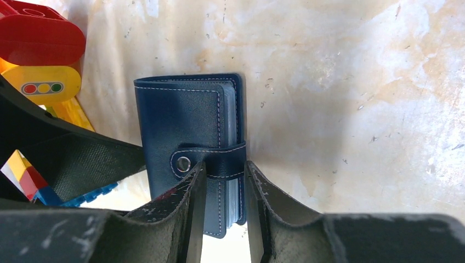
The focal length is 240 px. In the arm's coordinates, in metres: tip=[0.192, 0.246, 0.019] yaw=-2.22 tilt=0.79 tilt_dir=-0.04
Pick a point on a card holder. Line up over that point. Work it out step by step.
Card holder: pixel (183, 112)
Spot straight below the gripper: (226, 165)
Error right in the image ~ -0.025 m
Error up in the image ~ 0.033 m
Image right, in the arm's axes = (cos(yaw), sin(yaw)) = (cos(-2.22), sin(-2.22)) = (-0.605, -0.797)
Image up, in the arm's axes = (-sin(yaw), cos(yaw)) = (0.797, -0.605)
Move = error right * image right + error up * image up = -0.025 * (-0.605, -0.797) + 0.033 * (0.797, -0.605) = (0.041, 0.000) m
Target = tip + move = (0.192, 0.246) + (0.041, 0.000) = (0.233, 0.246) m
Length of the move = sqrt(0.041**2 + 0.000**2) = 0.041 m
Already lined up (within 0.02 m)? 0.041 >= 0.02, so no
